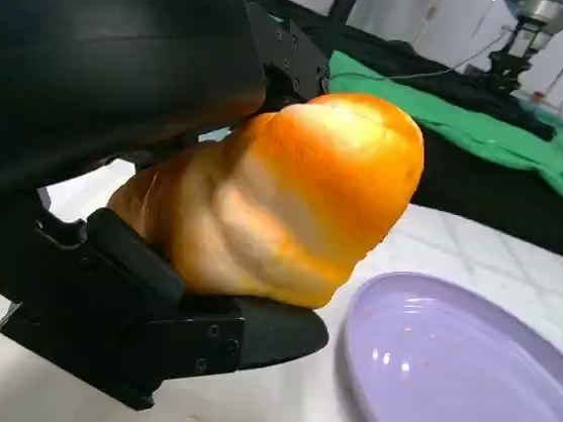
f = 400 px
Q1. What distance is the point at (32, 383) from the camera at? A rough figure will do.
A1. roughly 17 cm

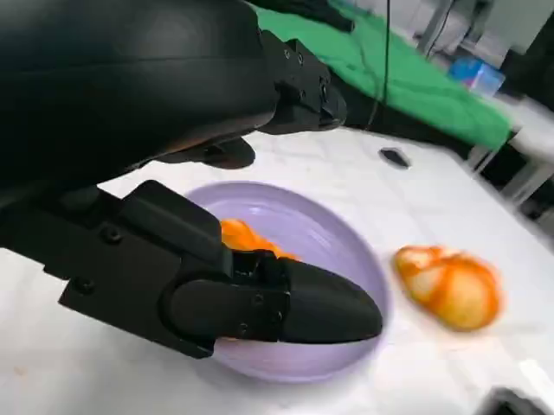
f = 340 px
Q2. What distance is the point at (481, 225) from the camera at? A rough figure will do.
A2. roughly 49 cm

